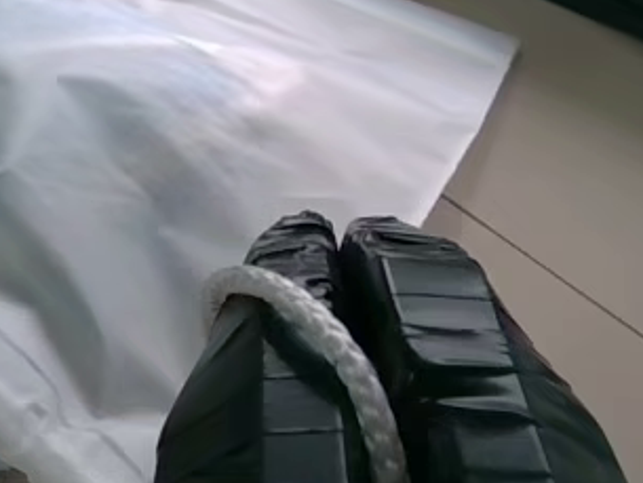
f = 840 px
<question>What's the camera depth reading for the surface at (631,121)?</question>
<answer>About 0.293 metres.</answer>
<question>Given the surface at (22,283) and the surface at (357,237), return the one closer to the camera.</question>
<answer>The surface at (357,237).</answer>
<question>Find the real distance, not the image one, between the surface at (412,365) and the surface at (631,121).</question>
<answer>About 0.255 metres.</answer>
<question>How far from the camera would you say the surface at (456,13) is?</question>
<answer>About 0.320 metres.</answer>
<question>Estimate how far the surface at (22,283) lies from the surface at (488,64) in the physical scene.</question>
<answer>About 0.193 metres.</answer>
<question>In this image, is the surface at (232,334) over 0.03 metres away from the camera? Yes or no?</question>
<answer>Yes.</answer>
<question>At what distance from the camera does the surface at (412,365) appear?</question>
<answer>About 0.063 metres.</answer>
